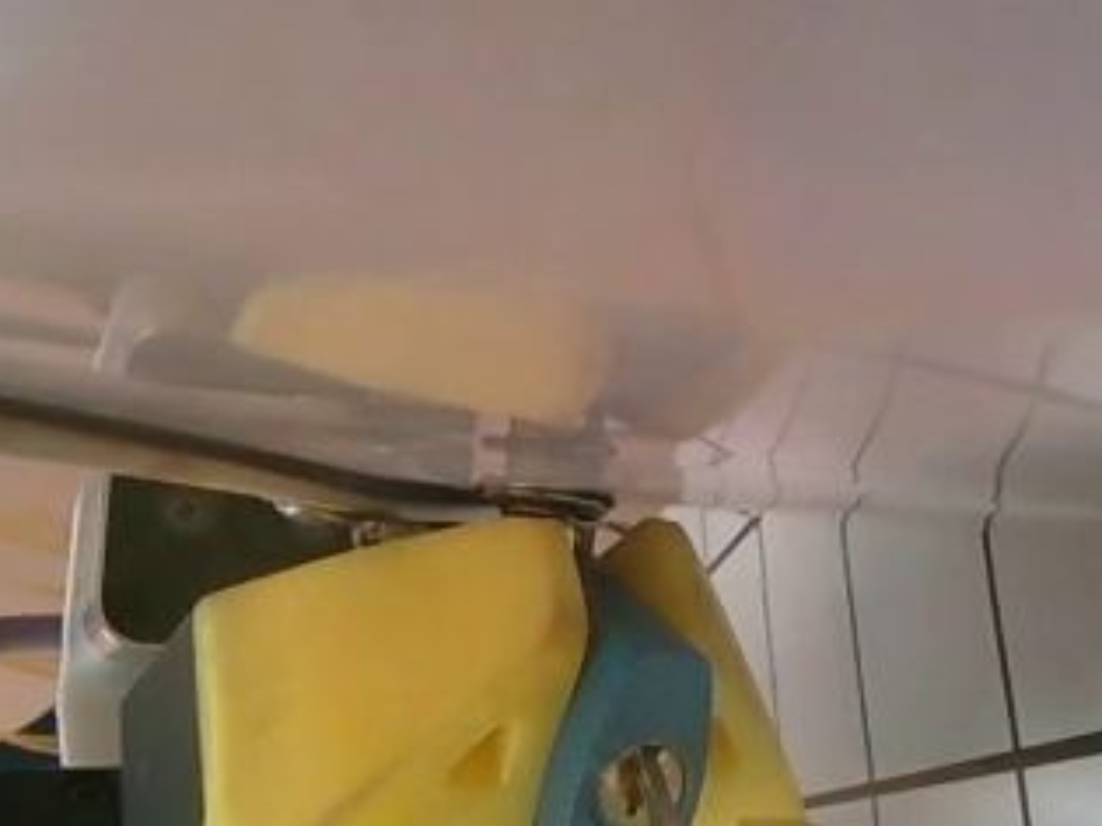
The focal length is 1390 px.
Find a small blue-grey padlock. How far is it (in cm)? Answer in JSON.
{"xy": [617, 715], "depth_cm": 11.1}
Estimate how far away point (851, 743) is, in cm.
38.9
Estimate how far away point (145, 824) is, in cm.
13.4
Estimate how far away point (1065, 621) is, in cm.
25.6
